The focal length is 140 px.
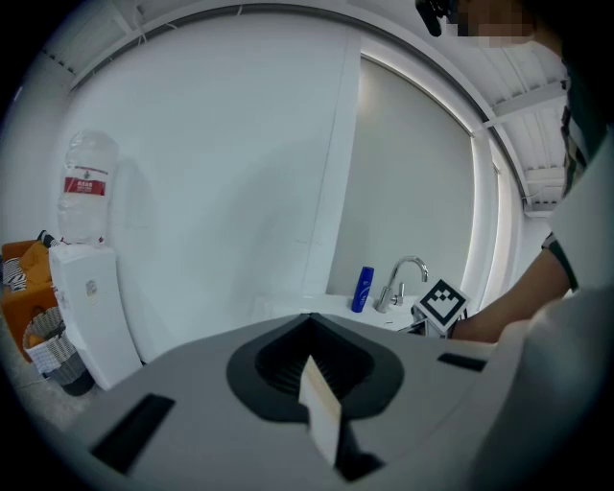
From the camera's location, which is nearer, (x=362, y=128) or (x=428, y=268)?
(x=362, y=128)

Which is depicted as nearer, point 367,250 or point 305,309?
point 305,309

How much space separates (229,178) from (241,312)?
494mm

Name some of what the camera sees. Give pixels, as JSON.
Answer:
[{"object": "pale flat strip", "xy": [321, 408]}]

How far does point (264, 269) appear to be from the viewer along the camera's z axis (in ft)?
1.628

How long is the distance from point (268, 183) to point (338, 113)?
42.9 centimetres

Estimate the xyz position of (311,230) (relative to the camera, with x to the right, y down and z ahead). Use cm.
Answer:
(1.5, -5.1, 50.9)

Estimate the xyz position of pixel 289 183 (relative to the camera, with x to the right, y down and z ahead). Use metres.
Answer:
(-0.063, -0.215, 0.479)

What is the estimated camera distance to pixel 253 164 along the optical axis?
1.478ft

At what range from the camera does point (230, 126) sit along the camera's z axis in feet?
1.364

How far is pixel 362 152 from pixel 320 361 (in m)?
0.856

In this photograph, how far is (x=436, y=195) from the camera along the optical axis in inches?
30.70

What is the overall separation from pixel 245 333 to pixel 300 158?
21.33 inches

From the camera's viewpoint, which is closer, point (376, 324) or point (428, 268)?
point (376, 324)

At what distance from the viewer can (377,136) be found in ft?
2.179

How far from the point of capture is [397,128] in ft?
2.231

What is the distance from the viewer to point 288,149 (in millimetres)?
463

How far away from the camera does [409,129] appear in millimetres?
696
